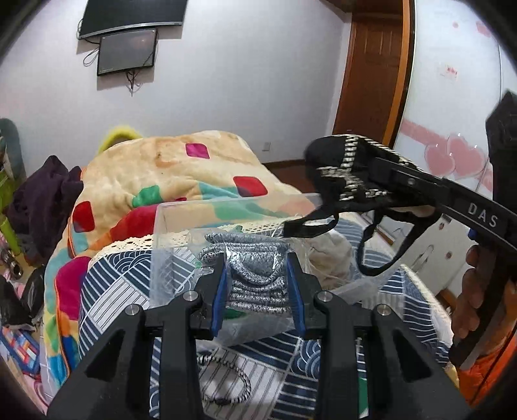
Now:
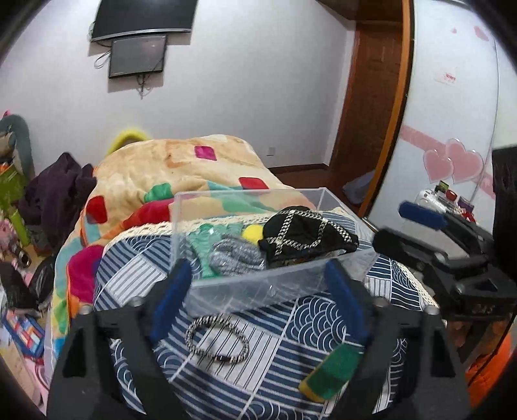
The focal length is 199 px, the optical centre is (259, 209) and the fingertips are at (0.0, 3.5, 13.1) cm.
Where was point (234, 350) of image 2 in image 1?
[233, 391]
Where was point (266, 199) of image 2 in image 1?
[264, 202]
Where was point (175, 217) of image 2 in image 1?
[156, 235]
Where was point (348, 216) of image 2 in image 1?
[355, 222]
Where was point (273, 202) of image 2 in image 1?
[272, 205]
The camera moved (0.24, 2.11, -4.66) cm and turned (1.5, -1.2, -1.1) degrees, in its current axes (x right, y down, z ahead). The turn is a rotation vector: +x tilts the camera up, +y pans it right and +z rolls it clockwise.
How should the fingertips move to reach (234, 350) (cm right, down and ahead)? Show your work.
Match in image 1: (233, 391)
Lens distortion: too large to triangulate
Estimated depth ≈ 16.6 cm
Right of the camera ≈ -2.6 cm
Down from the camera ≈ 14.6 cm
From the fingertips = (right, down, depth) - fingertips = (-2.6, 14.6, 16.6) - (0.0, 3.5, 13.1) = (-2.6, 11.1, 3.5) cm
Between the fingers? no
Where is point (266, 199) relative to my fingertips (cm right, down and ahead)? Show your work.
Match in image 1: (264, 202)
Lens distortion: small
With the camera's turn undone = (264, 202) rotated by (-1.5, 1.2, 1.1) degrees = (268, 207)
Disparity in y = 207 - 199 = 8 px, too small to triangulate
Estimated depth ≈ 32.6 cm
Right of the camera = (x - centre x) × depth / focal length = (266 - 259) × 32.6 / 199 = 1.1 cm
Down from the camera = (y - centre y) × depth / focal length = (199 - 209) × 32.6 / 199 = -1.6 cm
From the fingertips = (right, down, depth) - fingertips = (1.1, -1.6, 32.6) - (0.0, 3.5, 13.1) = (1.1, -5.1, 19.5) cm
Between the fingers? no
